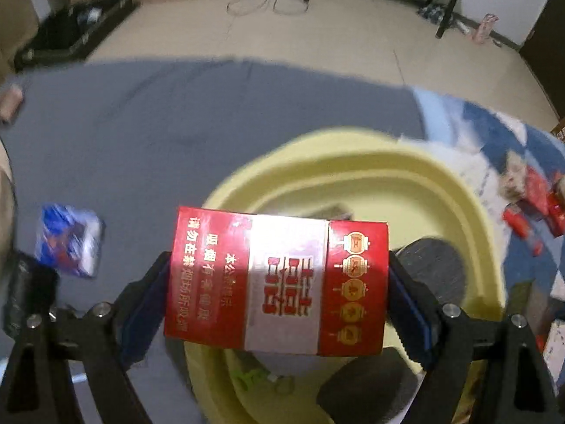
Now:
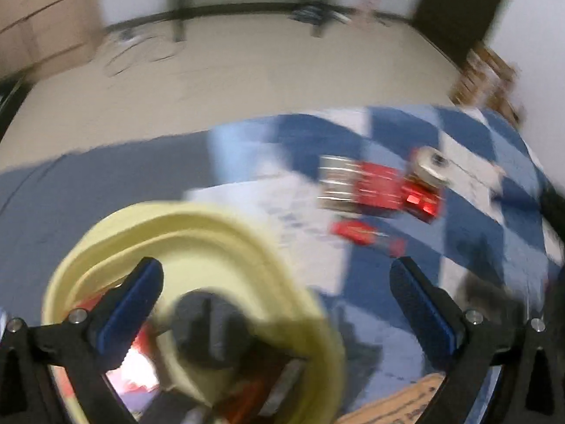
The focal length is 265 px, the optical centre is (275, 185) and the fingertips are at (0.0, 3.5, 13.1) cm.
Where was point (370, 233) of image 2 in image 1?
[525, 229]
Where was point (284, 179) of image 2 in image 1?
[476, 157]
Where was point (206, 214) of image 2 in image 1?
[432, 162]
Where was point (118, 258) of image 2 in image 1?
[326, 183]
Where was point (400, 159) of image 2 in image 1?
[544, 174]
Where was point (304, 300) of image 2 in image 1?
[497, 270]
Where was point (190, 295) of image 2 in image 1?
[428, 241]
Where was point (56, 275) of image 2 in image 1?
[233, 182]
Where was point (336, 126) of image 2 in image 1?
[505, 128]
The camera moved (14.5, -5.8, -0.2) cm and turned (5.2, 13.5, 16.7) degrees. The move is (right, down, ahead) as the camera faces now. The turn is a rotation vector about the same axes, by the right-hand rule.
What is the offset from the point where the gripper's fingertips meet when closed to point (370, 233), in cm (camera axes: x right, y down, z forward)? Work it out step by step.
In image 1: (525, 229)
Lens distortion: too large to triangulate
Depth ≈ 26.6 cm
Right of the camera ≈ 10.1 cm
Down from the camera ≈ 5.2 cm
From the fingertips = (right, down, depth) - fingertips = (10.1, 5.2, 26.6) - (0.0, 3.5, 13.1) = (10.1, 1.7, 13.5) cm
If I closed now, would that point be between the fingertips? no
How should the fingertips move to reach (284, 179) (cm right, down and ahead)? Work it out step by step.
In image 1: (476, 157)
Lens distortion: too large to triangulate
Depth ≈ 29.2 cm
Right of the camera = (x - centre x) × depth / focal length = (284 - 275) × 29.2 / 265 = 1.0 cm
Down from the camera = (y - centre y) × depth / focal length = (179 - 185) × 29.2 / 265 = -0.7 cm
From the fingertips = (right, down, depth) - fingertips = (1.0, -0.7, 29.2) - (0.0, 3.5, 13.1) = (1.0, -4.2, 16.1) cm
If I closed now, would that point be between the fingertips? no
